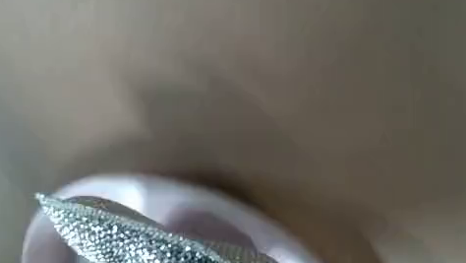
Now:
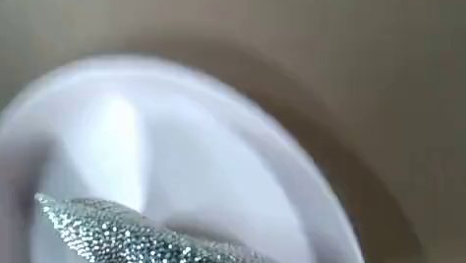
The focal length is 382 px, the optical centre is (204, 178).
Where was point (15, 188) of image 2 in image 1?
out of view
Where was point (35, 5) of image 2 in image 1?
[34, 114]
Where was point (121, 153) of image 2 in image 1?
hidden
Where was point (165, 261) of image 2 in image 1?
moved
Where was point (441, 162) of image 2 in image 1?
[438, 239]
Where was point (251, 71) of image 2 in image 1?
[239, 165]
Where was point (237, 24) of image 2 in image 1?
[217, 123]
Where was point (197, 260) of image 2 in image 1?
moved
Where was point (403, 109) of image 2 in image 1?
[392, 193]
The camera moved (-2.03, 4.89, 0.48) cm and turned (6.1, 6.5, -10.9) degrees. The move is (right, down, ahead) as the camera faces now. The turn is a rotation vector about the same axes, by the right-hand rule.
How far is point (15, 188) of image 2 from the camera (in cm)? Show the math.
Same point in image 1: out of view, so can't triangulate
Depth ≈ 18.5 cm
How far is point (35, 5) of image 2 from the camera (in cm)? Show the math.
Same point in image 1: (34, 114)
Lens distortion: small
Corrected for the turn = (34, 114) rotated by (-6.1, -6.5, 10.9) degrees = (-5, 116)
Shift in y = 116 - 5 = 111 px
Pixels from centre = 116 - 178 = -62 px
Depth = (focal length × move down - pixels from centre × move ahead) / shift = (382 × 4.89 - (-62) × 0.48) / 111 = (1867.98 - (-29.76)) / 111 = 1897.74 / 111 = 17.1 cm
